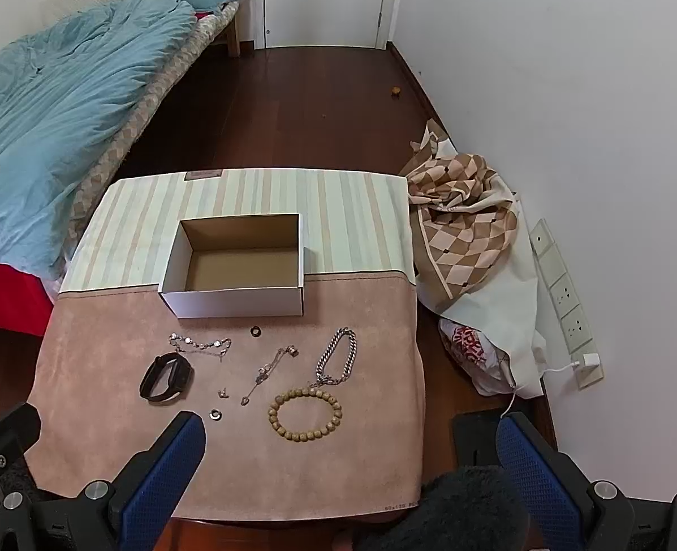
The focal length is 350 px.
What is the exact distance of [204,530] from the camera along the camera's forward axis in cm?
60.7

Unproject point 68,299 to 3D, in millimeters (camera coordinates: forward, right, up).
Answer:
(451, -450, -24)

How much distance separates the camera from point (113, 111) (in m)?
0.652

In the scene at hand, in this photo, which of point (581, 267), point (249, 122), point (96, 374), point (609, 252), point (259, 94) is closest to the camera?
point (96, 374)

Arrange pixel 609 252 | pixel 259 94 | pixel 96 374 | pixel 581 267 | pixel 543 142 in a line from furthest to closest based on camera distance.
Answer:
1. pixel 259 94
2. pixel 543 142
3. pixel 581 267
4. pixel 609 252
5. pixel 96 374

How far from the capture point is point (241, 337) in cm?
44.0

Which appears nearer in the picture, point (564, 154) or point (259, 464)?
point (259, 464)

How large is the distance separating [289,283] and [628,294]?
2.122ft

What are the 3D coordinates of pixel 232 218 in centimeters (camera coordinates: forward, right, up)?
(46.4, -14.6, 8.0)

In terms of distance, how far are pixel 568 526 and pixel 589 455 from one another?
0.812 m

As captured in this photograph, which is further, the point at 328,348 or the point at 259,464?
the point at 328,348

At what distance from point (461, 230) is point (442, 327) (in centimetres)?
26.7

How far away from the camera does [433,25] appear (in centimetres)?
137.8

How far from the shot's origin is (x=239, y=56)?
79.99 inches

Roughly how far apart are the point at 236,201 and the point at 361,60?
200.2 centimetres

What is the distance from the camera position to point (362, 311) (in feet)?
1.551

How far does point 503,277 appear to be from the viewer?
855 mm

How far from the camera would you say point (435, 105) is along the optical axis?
60.09 inches

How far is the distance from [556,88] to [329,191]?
0.666m

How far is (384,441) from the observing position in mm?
376

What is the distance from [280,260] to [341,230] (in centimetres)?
11.1

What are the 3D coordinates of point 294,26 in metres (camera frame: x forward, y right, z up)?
(2.006, -0.318, 1.777)

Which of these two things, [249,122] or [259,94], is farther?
[259,94]
